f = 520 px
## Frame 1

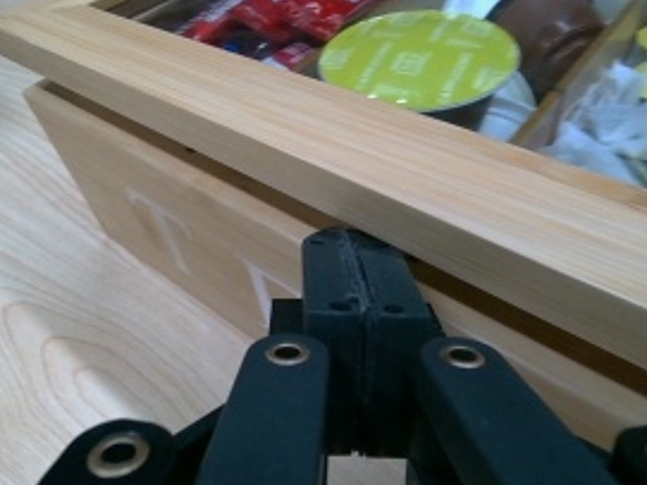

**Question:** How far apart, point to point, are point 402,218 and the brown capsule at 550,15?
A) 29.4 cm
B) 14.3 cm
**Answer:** B) 14.3 cm

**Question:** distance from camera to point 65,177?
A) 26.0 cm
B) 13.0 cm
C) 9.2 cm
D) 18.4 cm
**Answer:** A) 26.0 cm

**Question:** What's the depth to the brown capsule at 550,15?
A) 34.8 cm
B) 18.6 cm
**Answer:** B) 18.6 cm

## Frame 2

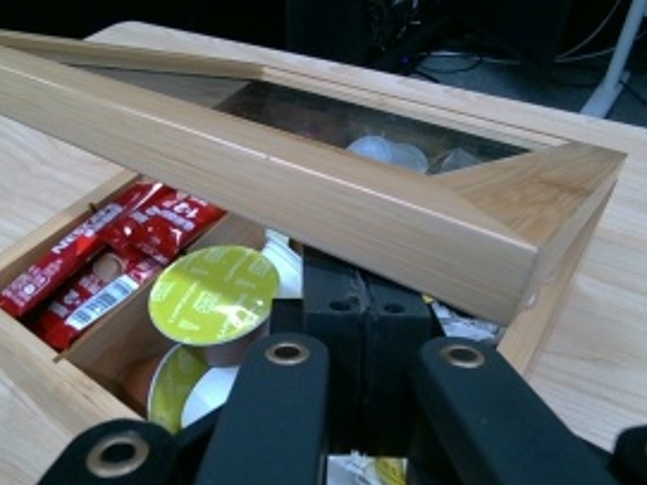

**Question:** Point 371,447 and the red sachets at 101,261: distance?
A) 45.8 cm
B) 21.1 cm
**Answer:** B) 21.1 cm

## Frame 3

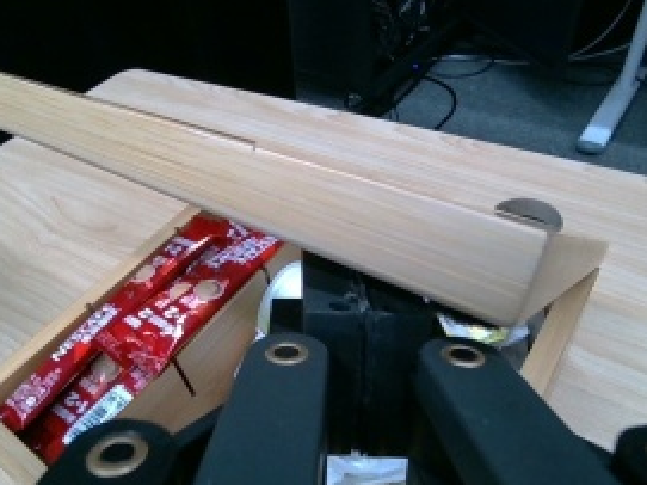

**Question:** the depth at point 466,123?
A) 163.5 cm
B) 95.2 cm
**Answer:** A) 163.5 cm

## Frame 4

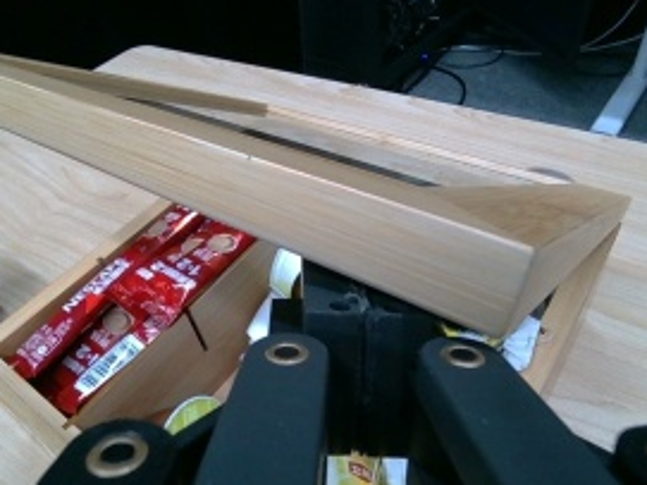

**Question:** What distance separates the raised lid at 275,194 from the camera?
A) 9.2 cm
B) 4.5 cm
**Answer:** A) 9.2 cm

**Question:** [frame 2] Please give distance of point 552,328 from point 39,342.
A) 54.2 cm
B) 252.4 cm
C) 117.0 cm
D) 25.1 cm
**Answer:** D) 25.1 cm

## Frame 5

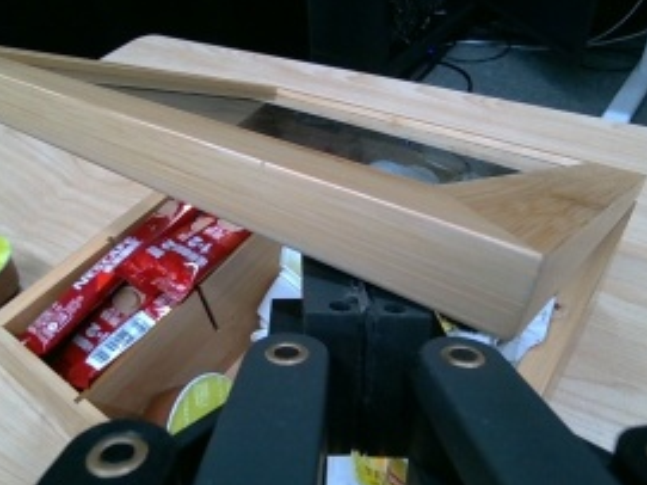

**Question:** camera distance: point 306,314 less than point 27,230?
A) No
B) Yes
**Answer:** B) Yes

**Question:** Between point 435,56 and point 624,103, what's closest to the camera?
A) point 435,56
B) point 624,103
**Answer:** B) point 624,103

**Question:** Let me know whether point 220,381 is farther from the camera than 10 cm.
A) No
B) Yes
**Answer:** B) Yes

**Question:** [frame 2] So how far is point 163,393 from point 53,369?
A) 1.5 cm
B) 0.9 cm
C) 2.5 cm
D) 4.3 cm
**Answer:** D) 4.3 cm

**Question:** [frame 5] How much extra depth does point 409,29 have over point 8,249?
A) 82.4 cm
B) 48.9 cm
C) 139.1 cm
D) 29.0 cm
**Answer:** C) 139.1 cm

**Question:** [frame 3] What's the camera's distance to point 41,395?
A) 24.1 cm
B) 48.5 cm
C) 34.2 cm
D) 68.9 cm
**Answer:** A) 24.1 cm

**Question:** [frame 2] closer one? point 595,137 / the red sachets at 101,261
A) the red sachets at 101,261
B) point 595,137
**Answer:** A) the red sachets at 101,261

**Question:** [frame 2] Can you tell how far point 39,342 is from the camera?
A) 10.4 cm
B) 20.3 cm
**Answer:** B) 20.3 cm

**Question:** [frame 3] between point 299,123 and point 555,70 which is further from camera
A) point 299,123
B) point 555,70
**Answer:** B) point 555,70

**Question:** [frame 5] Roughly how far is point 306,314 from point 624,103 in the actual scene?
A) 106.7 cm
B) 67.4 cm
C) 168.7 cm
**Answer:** C) 168.7 cm

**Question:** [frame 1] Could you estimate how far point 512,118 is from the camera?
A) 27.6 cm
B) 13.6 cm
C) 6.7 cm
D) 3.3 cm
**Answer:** B) 13.6 cm

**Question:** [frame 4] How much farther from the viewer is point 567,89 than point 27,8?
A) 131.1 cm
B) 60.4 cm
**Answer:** B) 60.4 cm

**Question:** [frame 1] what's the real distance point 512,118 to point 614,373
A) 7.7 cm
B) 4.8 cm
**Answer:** A) 7.7 cm

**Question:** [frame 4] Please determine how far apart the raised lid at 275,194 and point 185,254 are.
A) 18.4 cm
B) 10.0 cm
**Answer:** A) 18.4 cm

